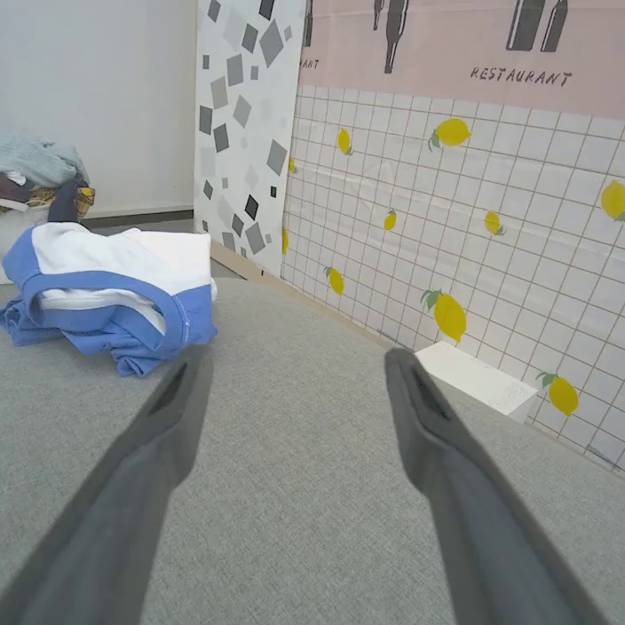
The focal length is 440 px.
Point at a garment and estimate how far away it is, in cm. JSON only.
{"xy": [116, 291], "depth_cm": 36.5}
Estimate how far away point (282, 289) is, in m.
1.354
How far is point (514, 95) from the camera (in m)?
0.744
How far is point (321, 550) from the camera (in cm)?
24.7
